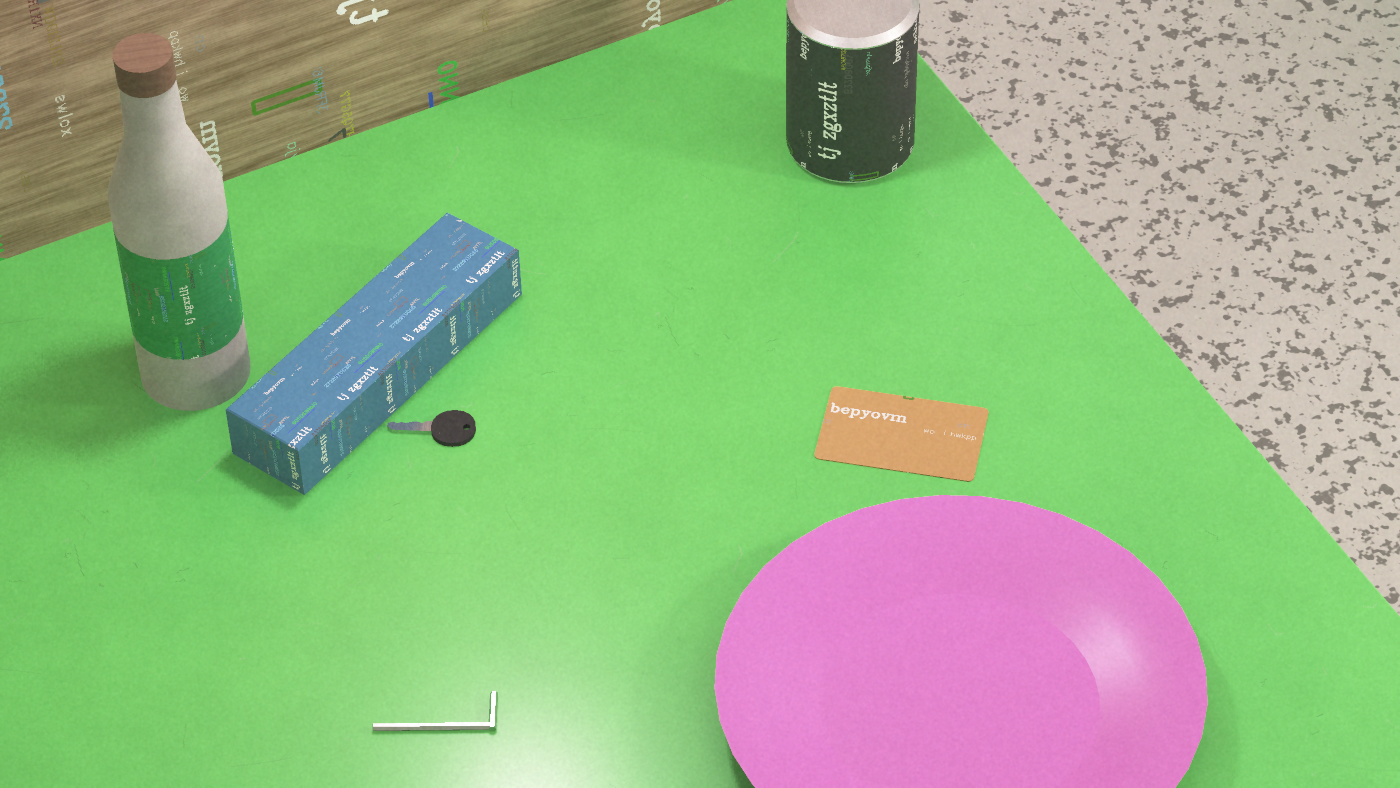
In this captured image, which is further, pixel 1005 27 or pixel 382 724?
pixel 1005 27

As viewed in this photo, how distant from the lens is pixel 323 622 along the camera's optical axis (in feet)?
6.193

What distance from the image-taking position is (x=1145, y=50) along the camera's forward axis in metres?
3.335

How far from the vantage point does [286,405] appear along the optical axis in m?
1.943

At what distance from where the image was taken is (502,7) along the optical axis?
2.128 meters

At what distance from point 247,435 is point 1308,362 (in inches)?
53.01

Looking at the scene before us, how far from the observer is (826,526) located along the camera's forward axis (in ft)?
6.225

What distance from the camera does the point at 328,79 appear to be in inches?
82.70

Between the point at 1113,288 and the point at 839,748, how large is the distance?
360 mm

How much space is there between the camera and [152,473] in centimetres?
196.0

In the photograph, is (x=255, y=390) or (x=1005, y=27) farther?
(x=1005, y=27)

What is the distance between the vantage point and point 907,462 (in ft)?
6.416

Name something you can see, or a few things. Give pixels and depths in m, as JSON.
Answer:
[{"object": "hex key", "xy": [446, 726], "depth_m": 1.836}, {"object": "plate", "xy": [959, 656], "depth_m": 1.860}]

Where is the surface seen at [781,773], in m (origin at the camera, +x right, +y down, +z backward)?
(0.040, 0.185, -1.796)

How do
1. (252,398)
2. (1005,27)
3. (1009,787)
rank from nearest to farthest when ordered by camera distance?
(1009,787), (252,398), (1005,27)

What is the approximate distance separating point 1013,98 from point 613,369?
135.1 cm

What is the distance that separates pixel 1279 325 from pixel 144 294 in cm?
140.1

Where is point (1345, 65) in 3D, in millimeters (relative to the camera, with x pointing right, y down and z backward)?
(582, -296, -3317)
